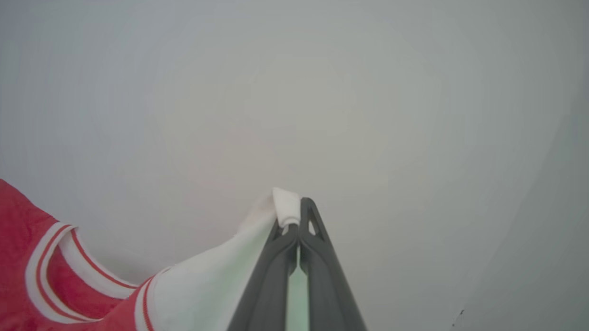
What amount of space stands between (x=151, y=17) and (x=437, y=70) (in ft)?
1.39

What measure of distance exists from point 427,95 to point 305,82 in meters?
0.17

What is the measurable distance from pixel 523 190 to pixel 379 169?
0.735ft

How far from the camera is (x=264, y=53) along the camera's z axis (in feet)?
1.11

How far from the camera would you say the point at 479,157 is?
0.34 metres

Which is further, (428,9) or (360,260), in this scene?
(360,260)

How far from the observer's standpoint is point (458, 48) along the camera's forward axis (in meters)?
0.31

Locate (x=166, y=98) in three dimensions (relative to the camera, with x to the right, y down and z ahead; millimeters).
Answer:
(-200, -105, 367)

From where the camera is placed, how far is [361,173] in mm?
355

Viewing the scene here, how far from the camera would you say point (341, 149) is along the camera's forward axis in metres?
0.35

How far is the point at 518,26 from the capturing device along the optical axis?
0.972ft

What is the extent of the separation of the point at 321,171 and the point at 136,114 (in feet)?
1.02

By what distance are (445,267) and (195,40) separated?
20.85 inches

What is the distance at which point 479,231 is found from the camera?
1.195ft

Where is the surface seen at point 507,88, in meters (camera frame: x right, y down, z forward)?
(0.298, -0.108, 0.316)

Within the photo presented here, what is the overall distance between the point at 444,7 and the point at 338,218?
1.084ft

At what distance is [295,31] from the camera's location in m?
0.33

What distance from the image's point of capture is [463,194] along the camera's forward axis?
1.151ft

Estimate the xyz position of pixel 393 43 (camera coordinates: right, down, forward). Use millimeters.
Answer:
(136, -168, 319)
